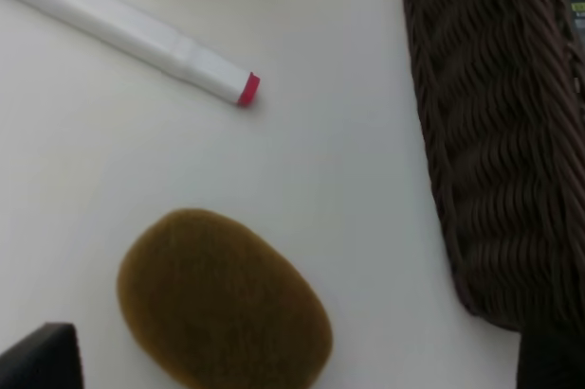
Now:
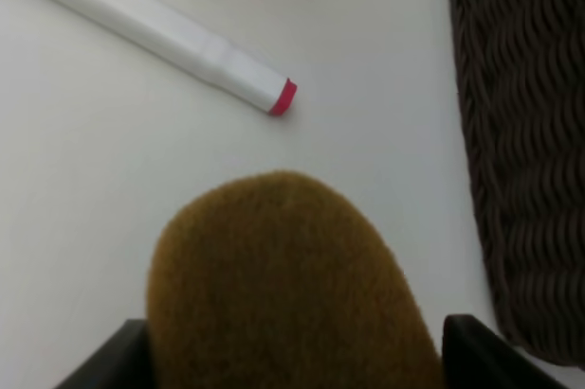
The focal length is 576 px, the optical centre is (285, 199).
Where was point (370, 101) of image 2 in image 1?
[331, 91]
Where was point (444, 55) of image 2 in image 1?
[399, 46]
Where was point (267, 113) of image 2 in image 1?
[234, 104]
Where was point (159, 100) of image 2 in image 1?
[134, 97]
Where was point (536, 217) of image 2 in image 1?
[480, 191]
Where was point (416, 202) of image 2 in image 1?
[377, 182]
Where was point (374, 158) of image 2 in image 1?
[336, 143]
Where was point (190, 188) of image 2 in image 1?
[165, 176]
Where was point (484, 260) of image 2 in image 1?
[441, 234]
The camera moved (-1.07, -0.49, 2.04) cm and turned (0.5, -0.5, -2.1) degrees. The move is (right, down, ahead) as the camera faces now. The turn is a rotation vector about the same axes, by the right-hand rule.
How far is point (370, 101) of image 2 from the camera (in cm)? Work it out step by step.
Match in image 1: (331, 91)
Lens distortion: small
Corrected for the turn = (331, 91) rotated by (-0.5, 0.5, 2.1) degrees = (340, 98)
Disparity in x = 340 − 370 = -30 px
Pixels from centre = 340 − 285 = 55 px
Depth = (focal length × move right − pixels from centre × move ahead) / disparity = (576 × (-1.07) − 55 × 2.04) / (-30) = (-616.32 − 112.2) / (-30) = -728.52 / (-30) = 24.3 cm
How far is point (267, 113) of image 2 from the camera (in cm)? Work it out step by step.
Match in image 1: (234, 104)
Lens distortion: small
Corrected for the turn = (234, 104) rotated by (-0.5, 0.5, 2.1) degrees = (243, 108)
Disparity in x = 243 − 267 = -24 px
Pixels from centre = 243 − 285 = -42 px
Depth = (focal length × move right − pixels from centre × move ahead) / disparity = (576 × (-1.07) − (-42) × 2.04) / (-24) = (-616.32 − (-85.68)) / (-24) = -530.64 / (-24) = 22.1 cm
